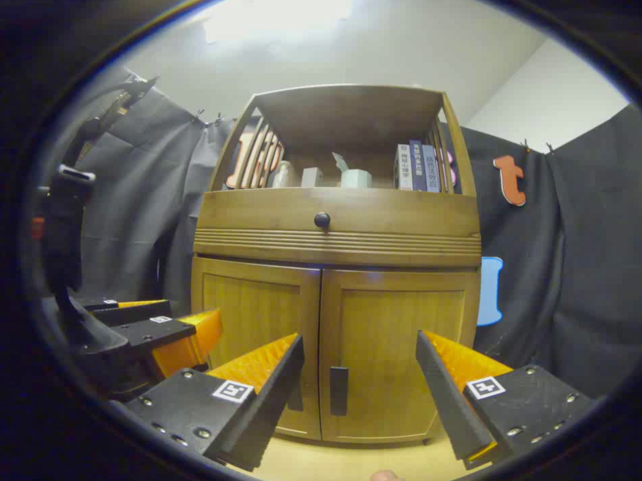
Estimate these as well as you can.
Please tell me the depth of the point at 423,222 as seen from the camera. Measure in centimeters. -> 31.9 centimeters
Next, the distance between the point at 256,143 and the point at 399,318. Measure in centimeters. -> 68.1 centimeters
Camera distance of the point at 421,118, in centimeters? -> 53.4 centimeters
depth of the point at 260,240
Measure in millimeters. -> 360 millimeters
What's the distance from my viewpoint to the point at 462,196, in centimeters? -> 31.9 centimeters
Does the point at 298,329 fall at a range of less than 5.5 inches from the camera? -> no
